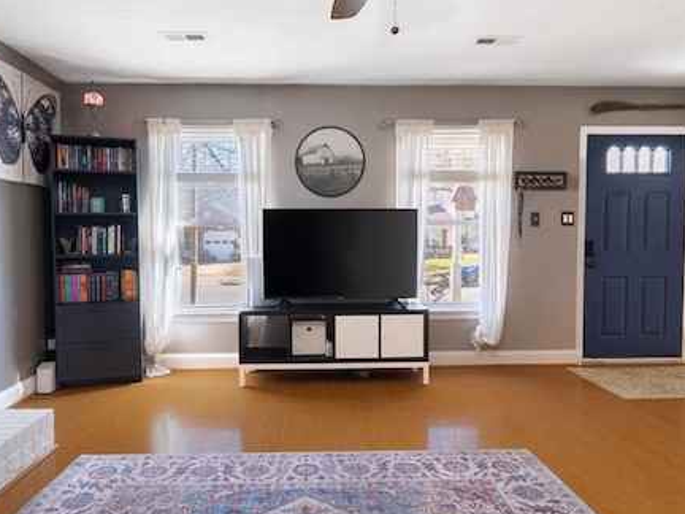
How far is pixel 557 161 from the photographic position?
14.5ft

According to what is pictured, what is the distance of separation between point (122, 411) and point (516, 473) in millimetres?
2491

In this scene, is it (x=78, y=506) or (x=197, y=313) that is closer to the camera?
(x=78, y=506)

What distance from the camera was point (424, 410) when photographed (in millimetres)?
3321

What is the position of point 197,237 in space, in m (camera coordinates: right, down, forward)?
(-1.28, -0.17, 4.30)

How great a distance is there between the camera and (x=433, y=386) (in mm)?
3853

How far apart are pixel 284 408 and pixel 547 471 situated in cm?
168

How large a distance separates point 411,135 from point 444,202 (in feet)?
2.18

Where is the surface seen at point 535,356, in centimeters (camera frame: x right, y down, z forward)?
(175, 90, 447)

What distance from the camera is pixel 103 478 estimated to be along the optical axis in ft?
7.69

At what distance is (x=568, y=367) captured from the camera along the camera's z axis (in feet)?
14.4

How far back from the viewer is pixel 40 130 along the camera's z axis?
3.77 metres

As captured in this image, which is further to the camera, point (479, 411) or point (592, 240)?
point (592, 240)

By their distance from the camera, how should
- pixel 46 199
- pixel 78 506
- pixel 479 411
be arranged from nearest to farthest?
pixel 78 506
pixel 479 411
pixel 46 199

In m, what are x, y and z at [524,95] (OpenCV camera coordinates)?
(1.62, -1.43, 4.39)

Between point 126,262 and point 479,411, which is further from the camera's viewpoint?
point 126,262

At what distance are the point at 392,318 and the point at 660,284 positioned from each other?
2.60 meters

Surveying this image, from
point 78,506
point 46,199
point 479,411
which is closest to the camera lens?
point 78,506

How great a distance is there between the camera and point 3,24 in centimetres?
303

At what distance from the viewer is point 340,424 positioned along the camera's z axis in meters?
3.05

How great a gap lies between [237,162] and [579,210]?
3.10 meters

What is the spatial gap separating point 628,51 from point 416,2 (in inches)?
71.5

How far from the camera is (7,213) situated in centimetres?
340
